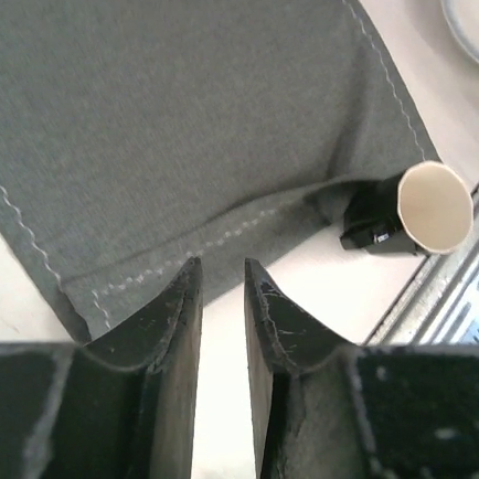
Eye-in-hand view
Operator: Give the horizontal offset in the image from the fingertips to the grey cloth at 142,108.
[a] right: 8.2 cm
[b] left: 8.2 cm
Robot: b
Operator: What advance is still needed to bring the fingertips level with the grey cloth at 142,108?
[a] 46.2 cm
[b] 27.8 cm
Robot: b
